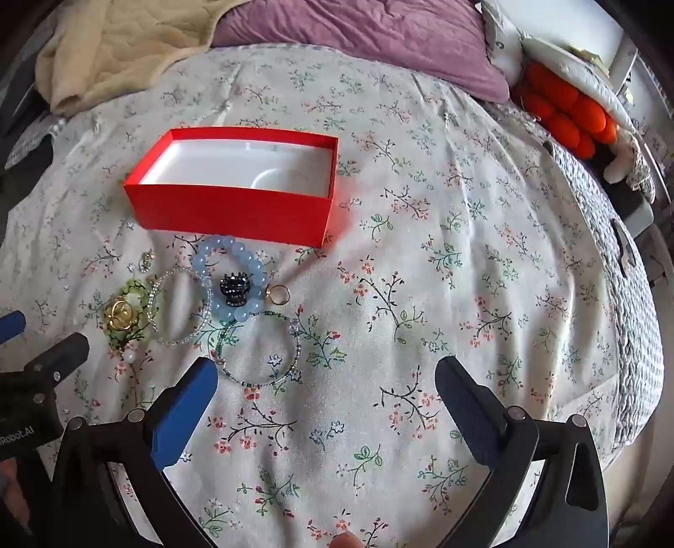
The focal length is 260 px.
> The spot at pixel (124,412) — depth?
13.4 centimeters
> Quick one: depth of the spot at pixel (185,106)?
30.2 centimeters
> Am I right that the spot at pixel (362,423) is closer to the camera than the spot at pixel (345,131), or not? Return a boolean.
True
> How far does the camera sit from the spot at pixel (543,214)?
29.0 centimeters
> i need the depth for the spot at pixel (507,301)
21.7 centimeters
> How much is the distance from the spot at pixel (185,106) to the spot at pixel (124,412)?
43.4 centimeters
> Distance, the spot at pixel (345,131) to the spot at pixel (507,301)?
28.4 centimeters
